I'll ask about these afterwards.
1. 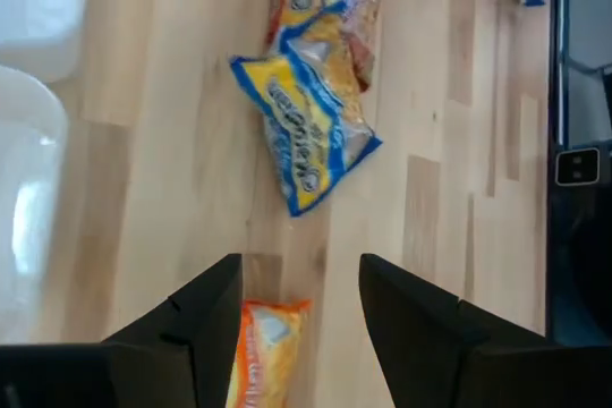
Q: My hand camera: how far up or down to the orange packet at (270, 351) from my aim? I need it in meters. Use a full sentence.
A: The up/down move of the end effector in its own frame that lines it up with the orange packet at (270, 351) is 0.134 m down.
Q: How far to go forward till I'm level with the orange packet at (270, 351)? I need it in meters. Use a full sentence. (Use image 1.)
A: The orange packet at (270, 351) lies ahead of the gripper tips, along the gripper axis, by 0.117 m.
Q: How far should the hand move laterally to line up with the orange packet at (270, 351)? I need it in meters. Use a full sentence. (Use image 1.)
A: Relative to the jaws, the side-to-side position of the orange packet at (270, 351) is 0.009 m left.
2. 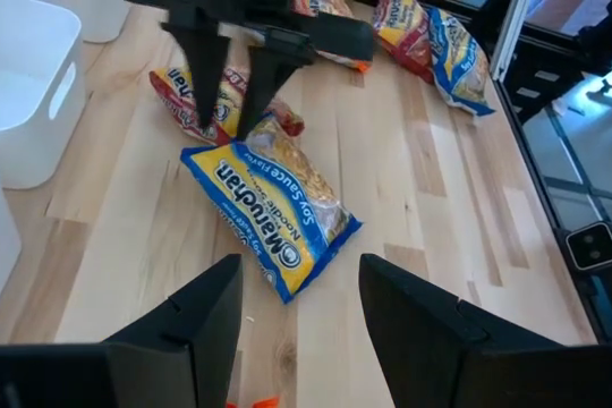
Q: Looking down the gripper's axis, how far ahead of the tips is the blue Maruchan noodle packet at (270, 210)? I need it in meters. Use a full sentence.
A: Depth-wise, along the approach, the blue Maruchan noodle packet at (270, 210) lies in front of the fingers by 0.174 m.
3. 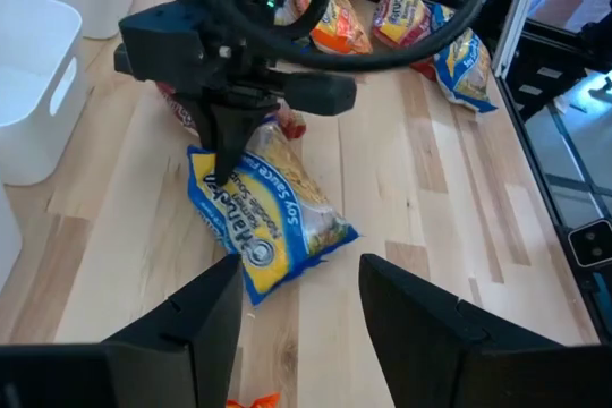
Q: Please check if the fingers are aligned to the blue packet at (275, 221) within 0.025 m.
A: no
